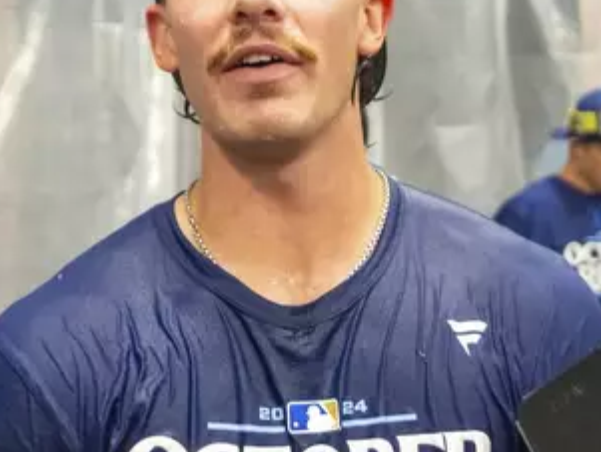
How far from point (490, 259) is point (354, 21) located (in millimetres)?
247

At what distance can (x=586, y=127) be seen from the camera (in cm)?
218

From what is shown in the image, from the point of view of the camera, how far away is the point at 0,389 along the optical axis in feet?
2.61

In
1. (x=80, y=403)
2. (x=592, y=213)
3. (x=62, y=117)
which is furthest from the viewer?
(x=592, y=213)

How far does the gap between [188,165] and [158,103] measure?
0.17 metres

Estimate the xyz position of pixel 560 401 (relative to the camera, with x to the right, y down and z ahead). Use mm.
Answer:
(156, 105, 592)

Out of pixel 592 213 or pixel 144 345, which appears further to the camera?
pixel 592 213

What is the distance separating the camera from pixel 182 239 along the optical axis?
88cm

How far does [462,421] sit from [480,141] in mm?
1765

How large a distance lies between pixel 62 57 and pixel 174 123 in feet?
1.20

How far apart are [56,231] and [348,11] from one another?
0.98m

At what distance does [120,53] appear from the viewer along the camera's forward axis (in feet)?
6.23

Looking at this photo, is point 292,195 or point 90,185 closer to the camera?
point 292,195

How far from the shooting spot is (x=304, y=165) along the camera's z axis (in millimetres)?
882

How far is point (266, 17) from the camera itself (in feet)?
2.75

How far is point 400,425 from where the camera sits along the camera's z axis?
2.61ft

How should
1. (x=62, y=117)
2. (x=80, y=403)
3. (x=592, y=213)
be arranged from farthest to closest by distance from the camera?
(x=592, y=213)
(x=62, y=117)
(x=80, y=403)

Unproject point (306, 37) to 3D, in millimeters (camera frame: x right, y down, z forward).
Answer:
(5, -162, 854)

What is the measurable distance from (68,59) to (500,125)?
3.79ft

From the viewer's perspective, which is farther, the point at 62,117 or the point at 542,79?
the point at 542,79

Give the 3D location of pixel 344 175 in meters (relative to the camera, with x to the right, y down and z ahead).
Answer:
(0.04, -0.05, 0.90)

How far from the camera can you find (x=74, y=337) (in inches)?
31.7

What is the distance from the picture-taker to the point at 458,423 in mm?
802
